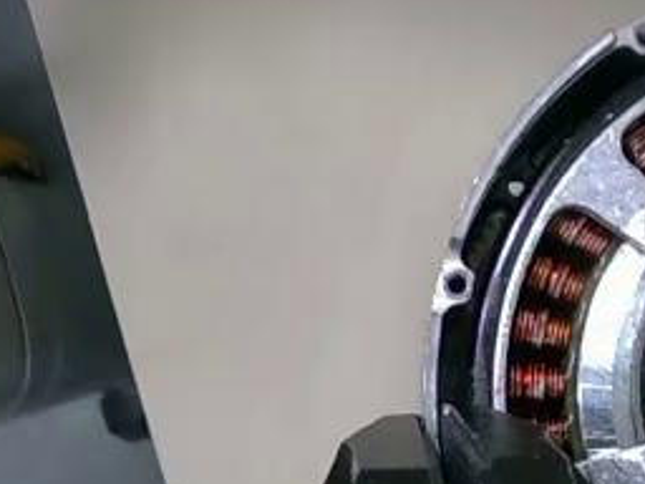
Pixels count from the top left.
d(the motor housing near (535, 298), the point at (545, 97)) - 2.1 cm
real distance the point at (268, 386) to the point at (117, 235) - 2.7 cm
the motor housing near (535, 298) distance to camera - 10.4 cm
the point at (117, 235) vs the point at (411, 447) nearer - the point at (411, 447)
depth of the point at (376, 71) - 12.8 cm
the point at (268, 386) camera distance - 12.2 cm
